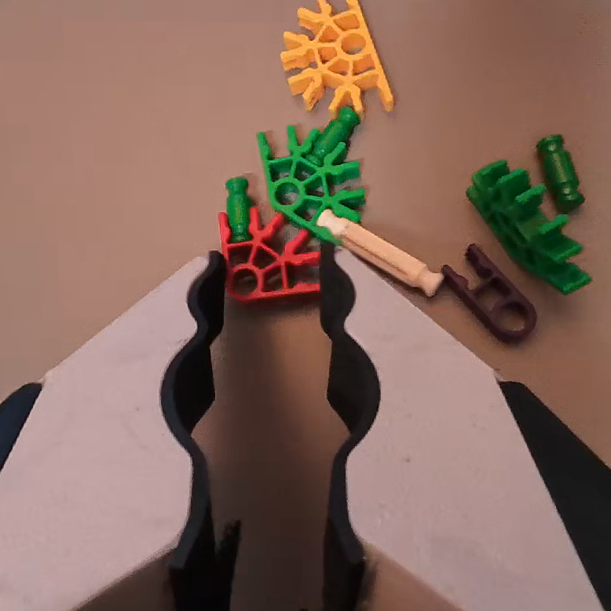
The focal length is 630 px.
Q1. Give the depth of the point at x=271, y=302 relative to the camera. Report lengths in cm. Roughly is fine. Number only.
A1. 16

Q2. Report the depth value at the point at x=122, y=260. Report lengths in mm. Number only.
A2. 166

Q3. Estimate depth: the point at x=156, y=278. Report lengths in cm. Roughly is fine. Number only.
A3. 16

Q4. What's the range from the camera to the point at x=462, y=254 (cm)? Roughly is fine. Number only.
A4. 15

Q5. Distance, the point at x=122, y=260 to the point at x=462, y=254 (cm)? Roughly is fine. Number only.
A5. 9

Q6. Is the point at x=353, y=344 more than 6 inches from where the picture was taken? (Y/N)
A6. N

